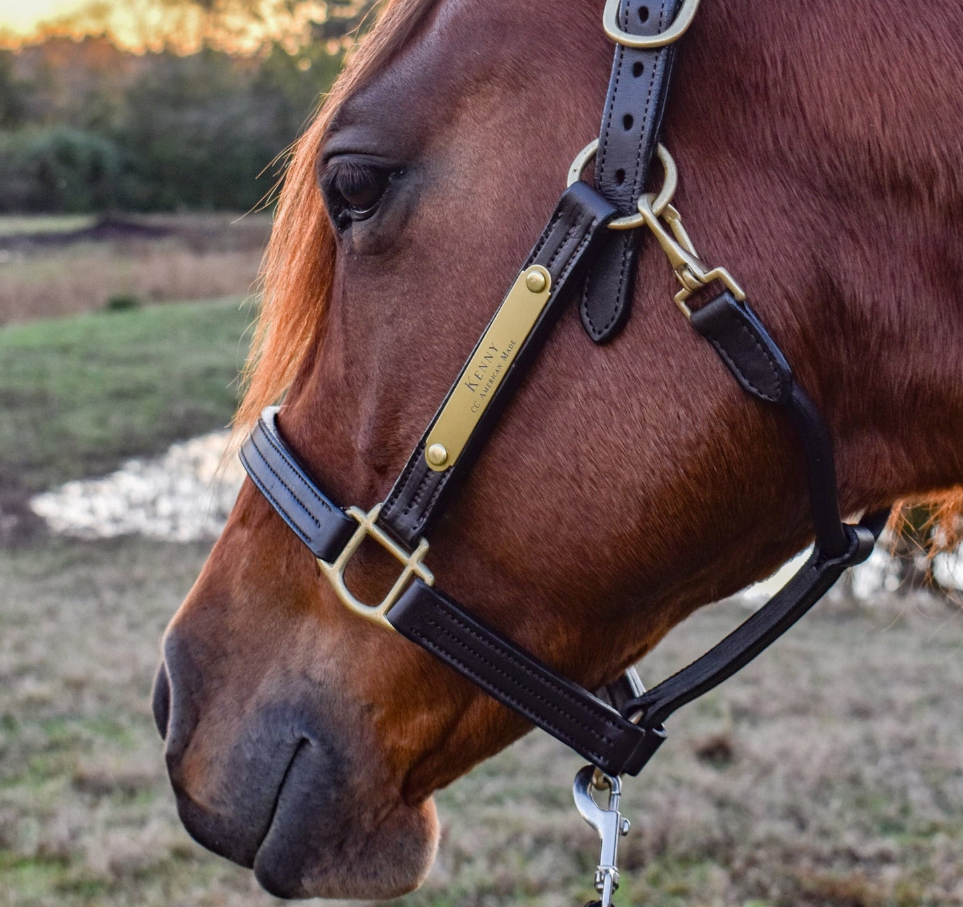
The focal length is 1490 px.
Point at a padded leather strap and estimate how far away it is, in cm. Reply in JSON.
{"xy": [564, 270], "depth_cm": 72.7}
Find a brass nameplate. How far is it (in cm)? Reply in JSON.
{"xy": [488, 367], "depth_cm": 74.2}
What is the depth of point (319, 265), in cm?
82.9
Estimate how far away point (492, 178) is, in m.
0.740
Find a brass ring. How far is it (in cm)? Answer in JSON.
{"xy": [659, 197], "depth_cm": 71.7}
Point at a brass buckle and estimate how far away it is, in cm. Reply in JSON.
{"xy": [390, 547], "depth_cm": 77.8}
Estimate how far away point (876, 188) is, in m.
0.718
